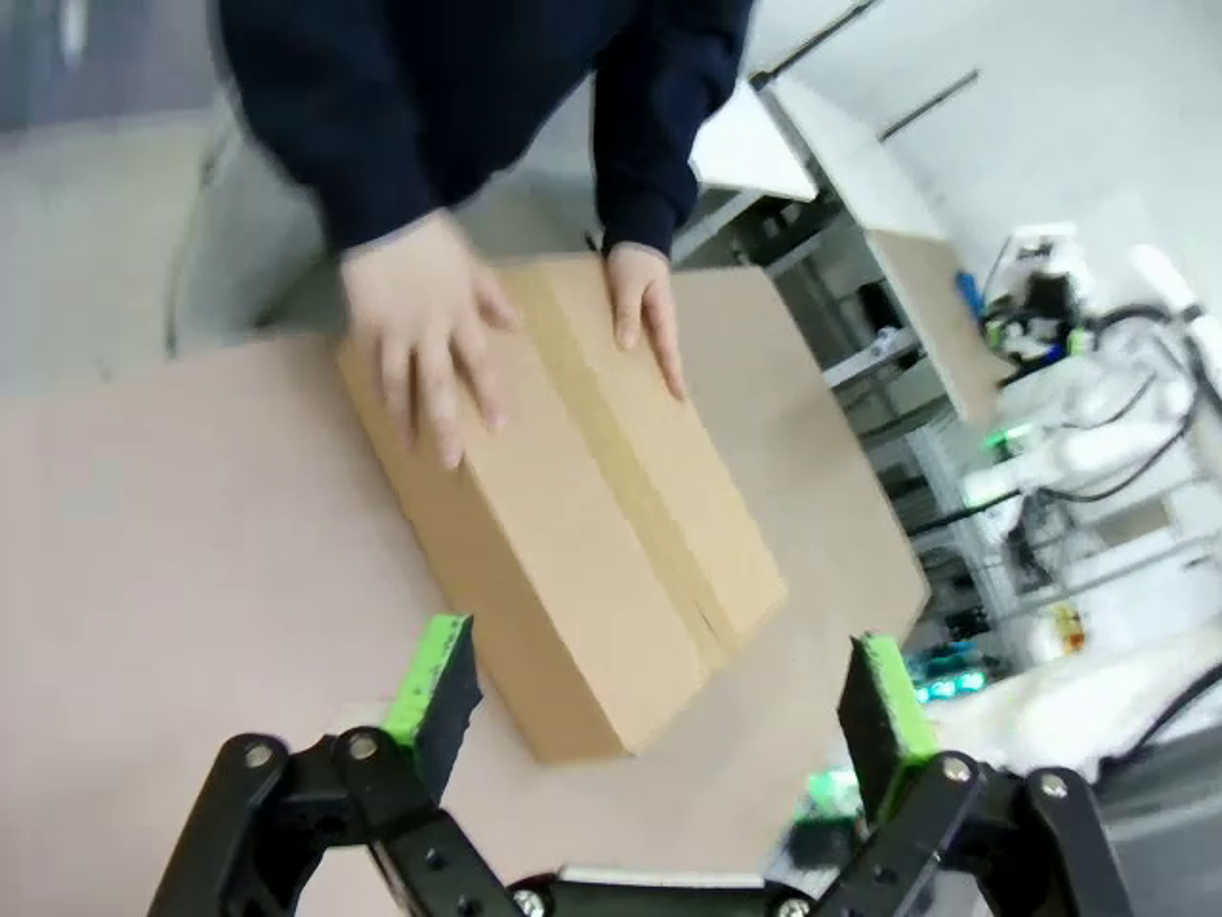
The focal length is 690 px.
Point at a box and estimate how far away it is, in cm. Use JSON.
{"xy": [592, 530], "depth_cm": 48.4}
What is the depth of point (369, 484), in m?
0.502
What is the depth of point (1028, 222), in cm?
257.4
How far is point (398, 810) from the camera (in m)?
0.083
